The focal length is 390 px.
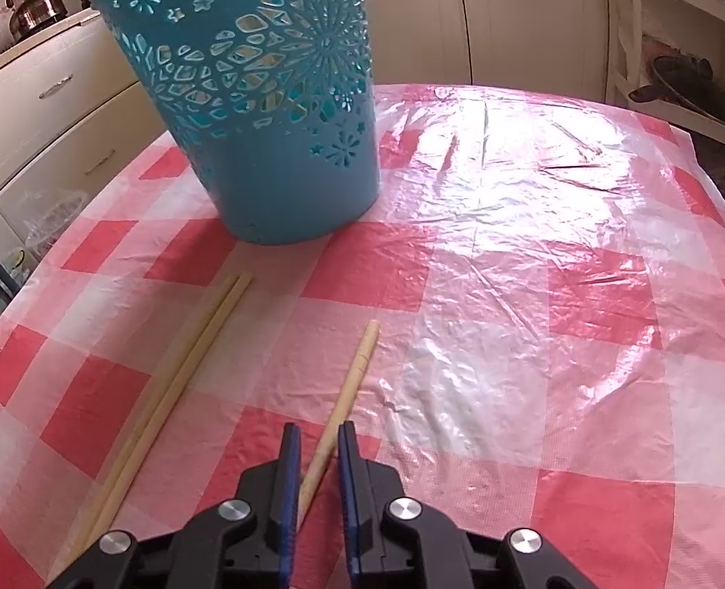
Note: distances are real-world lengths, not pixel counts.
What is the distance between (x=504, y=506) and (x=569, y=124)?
0.287 m

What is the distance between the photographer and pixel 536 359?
5.41 inches

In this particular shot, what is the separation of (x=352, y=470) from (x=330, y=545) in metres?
0.035

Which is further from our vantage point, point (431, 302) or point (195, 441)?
point (431, 302)

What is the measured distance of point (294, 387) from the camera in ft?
0.477

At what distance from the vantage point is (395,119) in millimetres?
293

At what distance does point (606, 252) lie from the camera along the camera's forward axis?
0.168 metres

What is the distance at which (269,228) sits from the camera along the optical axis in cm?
19.8

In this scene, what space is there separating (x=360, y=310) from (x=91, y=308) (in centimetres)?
17.2

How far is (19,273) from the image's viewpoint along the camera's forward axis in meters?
0.668

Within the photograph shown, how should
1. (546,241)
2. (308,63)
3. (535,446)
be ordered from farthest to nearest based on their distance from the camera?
(546,241) → (308,63) → (535,446)

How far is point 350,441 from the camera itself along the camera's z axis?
0.352ft

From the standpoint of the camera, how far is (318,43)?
13.3 cm

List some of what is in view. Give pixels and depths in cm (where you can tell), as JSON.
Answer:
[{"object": "red-and-white checked table", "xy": [573, 310], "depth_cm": 14.9}, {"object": "basket", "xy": [257, 108], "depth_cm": 14.3}, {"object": "white shelf rack", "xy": [691, 48]}, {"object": "single chopstick", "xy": [354, 371], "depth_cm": 14.7}]

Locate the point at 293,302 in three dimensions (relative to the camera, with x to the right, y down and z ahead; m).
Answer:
(-0.032, 0.004, 0.177)

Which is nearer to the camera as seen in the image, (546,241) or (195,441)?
(195,441)

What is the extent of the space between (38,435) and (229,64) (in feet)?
0.666

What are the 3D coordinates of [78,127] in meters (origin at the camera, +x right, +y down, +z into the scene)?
(-0.898, -0.588, 0.929)
